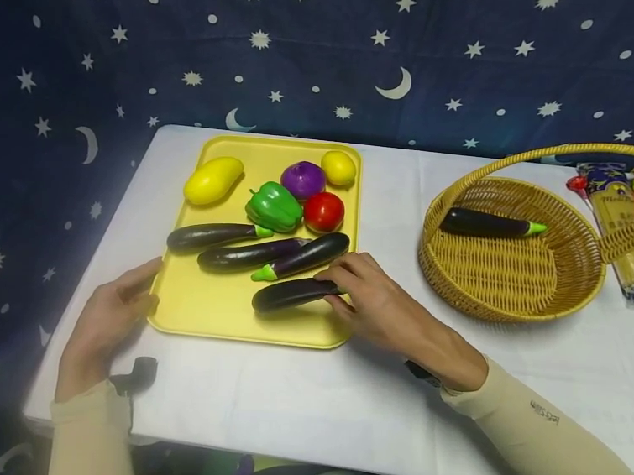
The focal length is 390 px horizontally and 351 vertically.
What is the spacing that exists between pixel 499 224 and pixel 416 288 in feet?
0.60

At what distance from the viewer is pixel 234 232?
24.44 inches

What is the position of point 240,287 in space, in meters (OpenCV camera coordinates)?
(-0.115, 0.084, 0.586)

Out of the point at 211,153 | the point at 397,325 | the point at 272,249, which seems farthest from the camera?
the point at 211,153

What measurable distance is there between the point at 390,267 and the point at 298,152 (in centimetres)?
29.6

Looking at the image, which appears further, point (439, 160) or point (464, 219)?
point (439, 160)

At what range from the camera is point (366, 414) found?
51.0 centimetres

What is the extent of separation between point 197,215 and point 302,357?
0.32m

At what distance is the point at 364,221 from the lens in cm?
67.8

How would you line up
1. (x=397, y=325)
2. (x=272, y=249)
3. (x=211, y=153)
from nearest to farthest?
(x=397, y=325)
(x=272, y=249)
(x=211, y=153)

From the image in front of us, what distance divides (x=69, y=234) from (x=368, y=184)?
1.611 feet

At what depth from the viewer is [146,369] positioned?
0.51m

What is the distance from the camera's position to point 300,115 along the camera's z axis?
0.78 meters

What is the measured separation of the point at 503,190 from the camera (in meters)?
0.67

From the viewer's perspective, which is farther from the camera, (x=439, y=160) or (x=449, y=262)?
(x=439, y=160)

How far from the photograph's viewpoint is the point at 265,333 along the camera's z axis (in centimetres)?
56.0

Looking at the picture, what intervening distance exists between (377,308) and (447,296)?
0.735ft

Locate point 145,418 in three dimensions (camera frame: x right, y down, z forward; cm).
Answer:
(-22.2, 26.0, 49.5)

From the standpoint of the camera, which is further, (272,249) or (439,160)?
(439,160)

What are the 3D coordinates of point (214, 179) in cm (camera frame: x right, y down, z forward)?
(-17.5, -11.0, 66.0)

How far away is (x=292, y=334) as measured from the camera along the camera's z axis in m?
0.56

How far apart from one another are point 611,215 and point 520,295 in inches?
9.38

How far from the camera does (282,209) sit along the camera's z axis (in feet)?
2.01
